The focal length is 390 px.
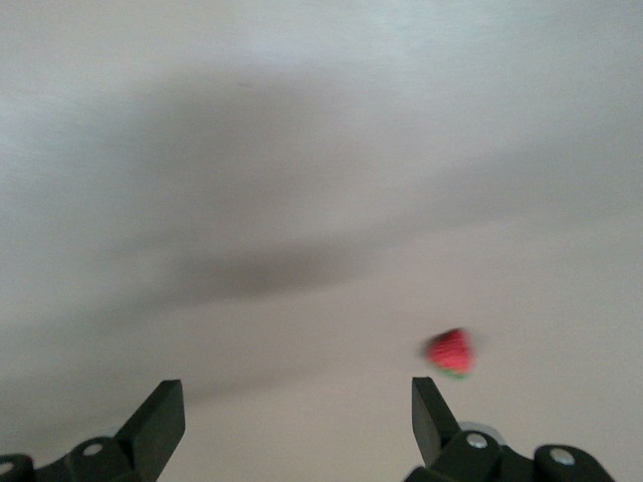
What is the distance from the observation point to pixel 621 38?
0.747 ft

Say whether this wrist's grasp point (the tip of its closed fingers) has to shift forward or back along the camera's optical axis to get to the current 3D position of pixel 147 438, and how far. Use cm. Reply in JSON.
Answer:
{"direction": "back", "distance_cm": 4.6}

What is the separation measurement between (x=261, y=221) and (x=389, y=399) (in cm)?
19.7

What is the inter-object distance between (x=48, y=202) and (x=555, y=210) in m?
0.348

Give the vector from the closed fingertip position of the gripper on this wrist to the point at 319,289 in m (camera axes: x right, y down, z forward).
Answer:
(0.008, -0.024, 0.130)

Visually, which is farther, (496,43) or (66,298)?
(66,298)

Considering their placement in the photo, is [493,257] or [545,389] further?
[545,389]

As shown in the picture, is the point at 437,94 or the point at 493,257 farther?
the point at 493,257

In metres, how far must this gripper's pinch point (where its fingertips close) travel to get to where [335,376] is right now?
0.175

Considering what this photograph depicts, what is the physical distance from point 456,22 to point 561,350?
0.897 ft

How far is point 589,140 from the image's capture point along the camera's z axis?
252 millimetres

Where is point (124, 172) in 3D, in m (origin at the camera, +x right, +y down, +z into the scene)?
(-0.130, -0.046, 0.252)

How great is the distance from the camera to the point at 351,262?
28.5 cm

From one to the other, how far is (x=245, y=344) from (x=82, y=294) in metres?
0.127

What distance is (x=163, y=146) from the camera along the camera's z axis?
24.6cm

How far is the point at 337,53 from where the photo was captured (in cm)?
22.8

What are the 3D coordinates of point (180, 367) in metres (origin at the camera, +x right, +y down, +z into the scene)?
(-0.118, 0.102, 0.318)

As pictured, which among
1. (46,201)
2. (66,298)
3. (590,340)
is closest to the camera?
(46,201)

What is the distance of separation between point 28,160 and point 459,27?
0.278m

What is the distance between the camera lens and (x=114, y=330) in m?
0.302

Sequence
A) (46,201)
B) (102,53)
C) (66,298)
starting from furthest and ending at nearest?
(66,298)
(46,201)
(102,53)

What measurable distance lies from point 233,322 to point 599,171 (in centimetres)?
28.3

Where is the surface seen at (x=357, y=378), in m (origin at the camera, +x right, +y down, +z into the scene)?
(0.028, 0.116, 0.331)

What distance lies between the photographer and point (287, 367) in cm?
32.3

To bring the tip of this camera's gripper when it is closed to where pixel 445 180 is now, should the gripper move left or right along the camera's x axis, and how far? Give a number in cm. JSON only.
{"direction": "right", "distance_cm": 9.3}

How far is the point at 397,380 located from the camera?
0.334 m

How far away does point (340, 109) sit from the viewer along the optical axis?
24.1 cm
